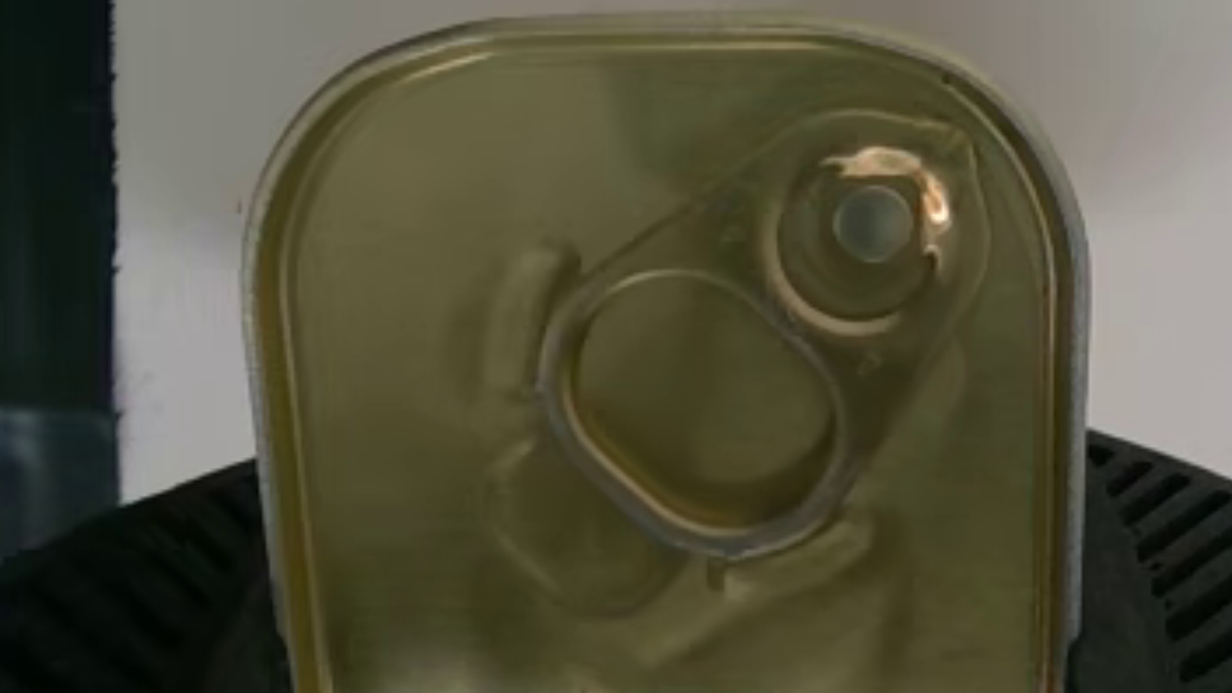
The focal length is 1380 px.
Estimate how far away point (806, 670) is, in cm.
9.1
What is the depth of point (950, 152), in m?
0.086
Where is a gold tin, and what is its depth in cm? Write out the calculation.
Position in the image: (666, 330)
Edge pixels: (285, 619), (1072, 619)
Size in pixels = 1072 − 285 = 787 px
True size ≈ 5.2 cm
Depth = focal length × true size / size in pixels = 1380 × 5.2 / 787 = 9.1 cm
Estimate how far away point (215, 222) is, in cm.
16.3
